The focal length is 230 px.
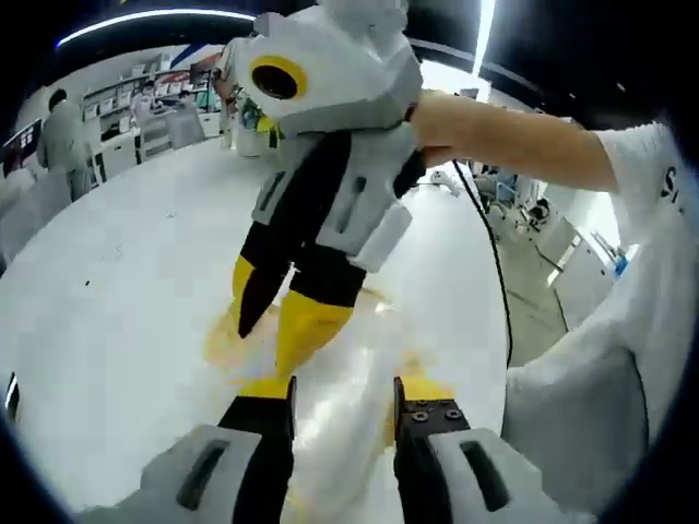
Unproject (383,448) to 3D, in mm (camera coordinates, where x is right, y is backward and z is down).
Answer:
(33, -158, 157)

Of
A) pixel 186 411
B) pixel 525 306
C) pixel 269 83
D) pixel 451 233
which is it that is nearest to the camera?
pixel 269 83

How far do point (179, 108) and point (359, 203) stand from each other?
2.85m

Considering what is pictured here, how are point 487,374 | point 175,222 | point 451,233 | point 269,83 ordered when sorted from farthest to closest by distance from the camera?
point 451,233
point 175,222
point 487,374
point 269,83

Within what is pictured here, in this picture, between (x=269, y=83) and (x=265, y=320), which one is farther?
(x=265, y=320)

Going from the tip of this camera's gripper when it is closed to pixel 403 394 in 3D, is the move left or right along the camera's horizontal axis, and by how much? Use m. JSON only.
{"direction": "right", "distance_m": 0.028}

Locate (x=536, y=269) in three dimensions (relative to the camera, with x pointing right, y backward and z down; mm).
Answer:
(2431, -2224, -10)

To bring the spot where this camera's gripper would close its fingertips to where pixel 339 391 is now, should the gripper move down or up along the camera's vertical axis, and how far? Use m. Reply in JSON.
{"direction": "down", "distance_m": 0.063}

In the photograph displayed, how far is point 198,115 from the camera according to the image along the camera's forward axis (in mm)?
1664

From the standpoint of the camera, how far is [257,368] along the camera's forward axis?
195 mm

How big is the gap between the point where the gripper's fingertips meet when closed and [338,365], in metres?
0.10

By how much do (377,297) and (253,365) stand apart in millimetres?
171

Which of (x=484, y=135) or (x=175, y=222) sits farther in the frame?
(x=175, y=222)

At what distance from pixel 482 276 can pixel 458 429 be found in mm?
388

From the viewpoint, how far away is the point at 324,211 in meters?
0.12

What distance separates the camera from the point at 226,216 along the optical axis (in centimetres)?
36.9

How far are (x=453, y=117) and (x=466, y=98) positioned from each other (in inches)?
0.94

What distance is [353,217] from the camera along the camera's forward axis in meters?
0.09

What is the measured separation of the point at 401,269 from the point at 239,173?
486mm

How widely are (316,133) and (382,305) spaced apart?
22.1 centimetres

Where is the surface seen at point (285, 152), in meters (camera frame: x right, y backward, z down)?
(-0.038, -0.126, -0.072)

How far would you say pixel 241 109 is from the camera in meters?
0.53

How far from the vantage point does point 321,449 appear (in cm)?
15.0

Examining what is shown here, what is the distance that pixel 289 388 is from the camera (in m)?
0.09

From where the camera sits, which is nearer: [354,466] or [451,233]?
[354,466]

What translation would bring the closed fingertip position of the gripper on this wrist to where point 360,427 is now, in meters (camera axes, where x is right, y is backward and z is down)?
(0.015, -0.047, 0.090)

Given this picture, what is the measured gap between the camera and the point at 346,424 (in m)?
0.17
